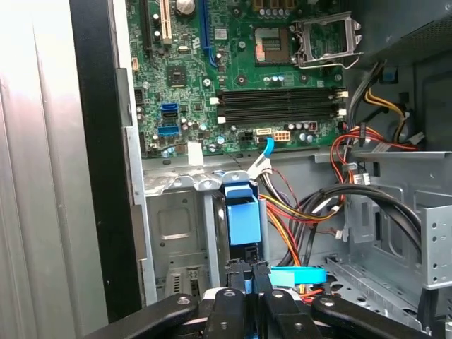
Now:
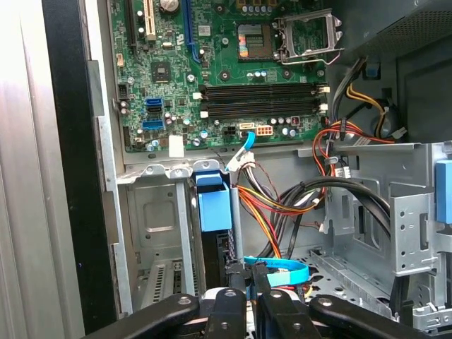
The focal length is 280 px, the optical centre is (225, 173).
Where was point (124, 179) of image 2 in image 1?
[150, 191]
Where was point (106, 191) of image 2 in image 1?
[135, 205]
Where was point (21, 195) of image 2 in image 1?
[33, 203]
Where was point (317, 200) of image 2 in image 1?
[337, 208]
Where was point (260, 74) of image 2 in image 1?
[278, 78]
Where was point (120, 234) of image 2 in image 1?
[148, 249]
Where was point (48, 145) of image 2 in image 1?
[60, 151]
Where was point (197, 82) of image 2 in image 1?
[213, 86]
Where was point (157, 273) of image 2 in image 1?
[173, 282]
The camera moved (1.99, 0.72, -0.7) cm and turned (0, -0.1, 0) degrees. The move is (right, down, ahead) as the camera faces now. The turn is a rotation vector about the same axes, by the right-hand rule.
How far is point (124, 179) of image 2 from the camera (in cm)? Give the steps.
Same point in image 1: (150, 191)
Lens distortion: small
With the camera's turn undone = (150, 191) rotated by (0, 0.1, 0) degrees = (151, 191)
Disparity in x = 151 − 124 = 27 px
Pixels from centre = 151 − 225 = -74 px
Depth = (focal length × move right − pixels from centre × move ahead) ÷ disparity = (280 × 1.99 − (-74) × (-0.7)) ÷ 27 = (557.2 − 51.8) ÷ 27 = 505.4 ÷ 27 = 18.7 cm
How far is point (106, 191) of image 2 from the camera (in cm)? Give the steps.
Same point in image 1: (135, 205)
Lens distortion: small
With the camera's turn undone = (135, 205) rotated by (0, 0.1, 0) degrees = (136, 205)
Disparity in x = 136 − 106 = 30 px
Pixels from centre = 136 − 225 = -89 px
Depth = (focal length × move right − pixels from centre × move ahead) ÷ disparity = (280 × 1.99 − (-89) × (-0.7)) ÷ 30 = (557.2 − 62.3) ÷ 30 = 494.9 ÷ 30 = 16.5 cm
